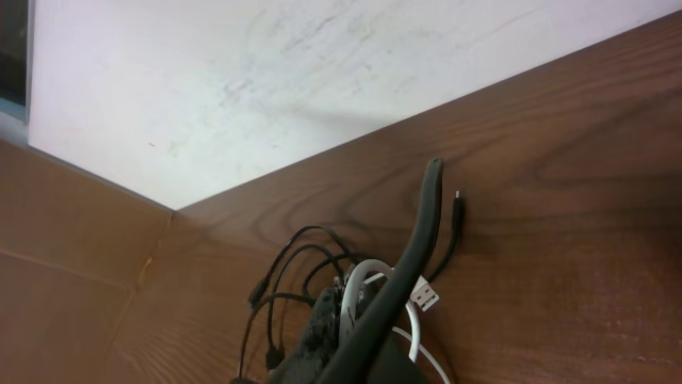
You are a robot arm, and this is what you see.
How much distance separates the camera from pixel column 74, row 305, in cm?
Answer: Roughly 78.5 centimetres.
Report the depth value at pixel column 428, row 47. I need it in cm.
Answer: Roughly 30.3 centimetres.
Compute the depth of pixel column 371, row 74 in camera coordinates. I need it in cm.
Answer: 34.5 centimetres, roughly.
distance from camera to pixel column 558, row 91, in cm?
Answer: Maybe 26.4 centimetres.
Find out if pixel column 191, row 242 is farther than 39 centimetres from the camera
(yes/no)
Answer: yes
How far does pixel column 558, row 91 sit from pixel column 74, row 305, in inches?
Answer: roughly 39.1 inches
